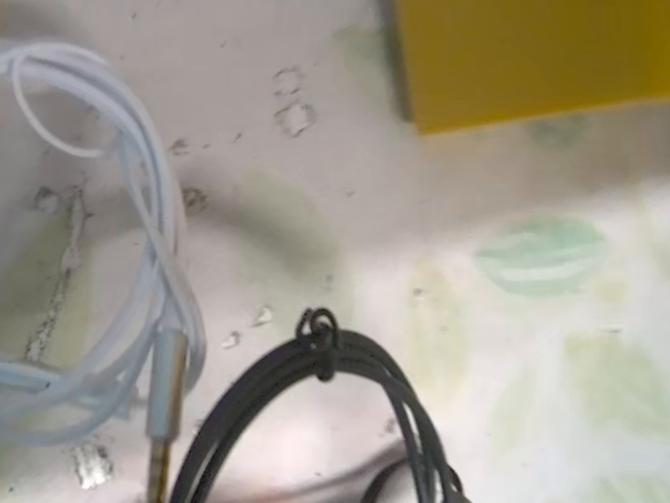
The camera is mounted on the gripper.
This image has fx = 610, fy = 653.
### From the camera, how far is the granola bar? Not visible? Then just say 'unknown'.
unknown

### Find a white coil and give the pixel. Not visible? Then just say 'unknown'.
(28, 235)

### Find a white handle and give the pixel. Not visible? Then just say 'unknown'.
unknown

